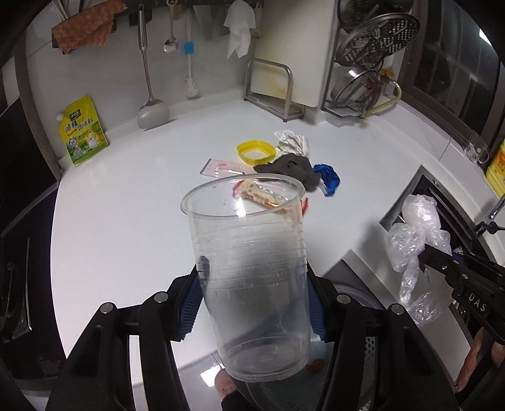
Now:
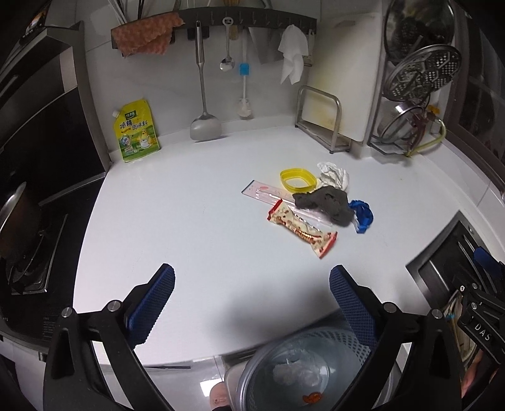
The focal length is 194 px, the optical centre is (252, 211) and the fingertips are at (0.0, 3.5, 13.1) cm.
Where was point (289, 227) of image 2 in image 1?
[257, 200]
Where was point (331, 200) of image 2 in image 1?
[295, 167]
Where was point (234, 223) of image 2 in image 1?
[199, 206]
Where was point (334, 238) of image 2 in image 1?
[305, 205]
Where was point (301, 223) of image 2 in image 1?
[268, 195]
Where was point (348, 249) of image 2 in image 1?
[319, 213]
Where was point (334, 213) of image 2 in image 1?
[300, 179]
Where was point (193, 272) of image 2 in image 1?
[167, 268]
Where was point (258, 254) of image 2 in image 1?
[230, 234]
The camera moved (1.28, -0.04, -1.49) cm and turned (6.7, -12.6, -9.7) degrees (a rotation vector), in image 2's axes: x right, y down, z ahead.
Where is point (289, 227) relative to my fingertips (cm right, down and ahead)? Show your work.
Match in image 1: (257, 200)
Lens distortion: small
Without the rotation = (257, 200) rotated by (-6.7, 12.6, 9.7) degrees = (300, 227)
Parallax in x = 300 - 289 = 11 px
Pixels from centre = 300 - 252 = 48 px
Depth = (focal length * move right - pixels from centre * move ahead) / parallax = (194 * 1.28 - 48 * (-1.49)) / 11 = (248.32 - (-71.52)) / 11 = 319.84 / 11 = 29.1 cm
Right of the camera = (x - centre x) * depth / focal length = (289 - 252) * 29.1 / 194 = 5.5 cm
Down from the camera = (y - centre y) * depth / focal length = (227 - 211) * 29.1 / 194 = 2.4 cm
From the fingertips = (right, down, depth) - fingertips = (5.5, 2.4, 29.1) - (0.0, 3.5, 13.1) = (5.5, -1.1, 16.0) cm
Would closing now pinch that exact spot? no
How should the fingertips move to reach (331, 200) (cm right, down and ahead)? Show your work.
Match in image 1: (295, 167)
Lens distortion: too large to triangulate
Depth: about 29.6 cm
Right of the camera: about 12.7 cm
Down from the camera: about -1.7 cm
From the fingertips = (right, down, depth) - fingertips = (12.7, -1.7, 29.6) - (0.0, 3.5, 13.1) = (12.7, -5.2, 16.5) cm
Would closing now pinch that exact spot? no
